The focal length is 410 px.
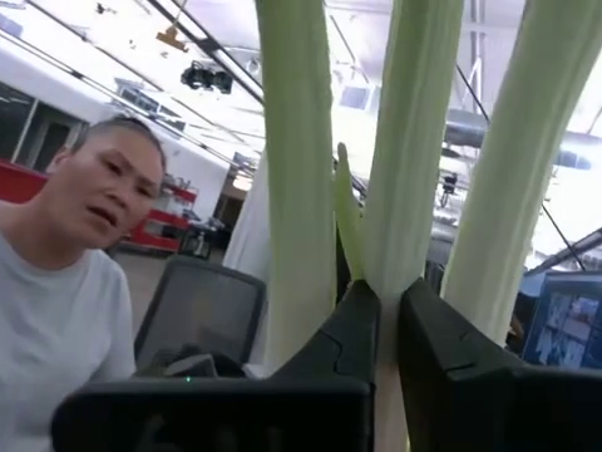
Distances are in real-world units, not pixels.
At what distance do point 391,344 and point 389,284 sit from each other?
0.046ft

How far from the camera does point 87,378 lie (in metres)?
0.70

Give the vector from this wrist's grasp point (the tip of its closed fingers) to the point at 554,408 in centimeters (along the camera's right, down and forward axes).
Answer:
(0.3, -0.2, -7.3)

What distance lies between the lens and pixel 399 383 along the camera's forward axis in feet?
0.31

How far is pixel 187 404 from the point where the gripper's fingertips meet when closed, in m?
0.08

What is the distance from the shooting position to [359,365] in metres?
0.06

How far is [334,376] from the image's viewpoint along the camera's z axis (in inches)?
2.31

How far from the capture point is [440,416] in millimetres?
63

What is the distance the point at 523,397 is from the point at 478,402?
0.47 inches

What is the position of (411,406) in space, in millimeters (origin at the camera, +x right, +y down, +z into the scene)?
(22, 36, 80)

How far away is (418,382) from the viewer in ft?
0.25

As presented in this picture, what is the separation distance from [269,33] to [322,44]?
0.044ft

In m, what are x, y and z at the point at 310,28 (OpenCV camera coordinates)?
(0.002, -0.048, 0.098)

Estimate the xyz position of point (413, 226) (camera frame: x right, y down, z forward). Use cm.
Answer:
(2.7, 0.0, 9.6)

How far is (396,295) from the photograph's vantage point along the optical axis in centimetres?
9.5

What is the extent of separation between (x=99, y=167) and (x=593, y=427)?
0.67 meters

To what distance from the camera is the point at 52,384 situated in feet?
2.17

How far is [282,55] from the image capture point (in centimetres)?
10.0

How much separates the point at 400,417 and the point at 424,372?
3.2 cm
